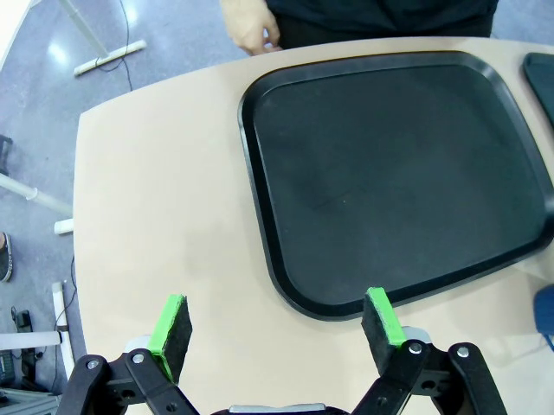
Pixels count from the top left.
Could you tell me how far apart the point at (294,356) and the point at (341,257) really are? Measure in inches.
3.9 inches
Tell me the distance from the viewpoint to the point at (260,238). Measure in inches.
10.8 inches
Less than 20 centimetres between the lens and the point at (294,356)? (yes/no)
no
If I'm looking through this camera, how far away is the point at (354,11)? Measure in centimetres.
34.8 centimetres
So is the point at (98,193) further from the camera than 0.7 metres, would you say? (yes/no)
no
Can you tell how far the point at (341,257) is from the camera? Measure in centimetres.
27.8 centimetres
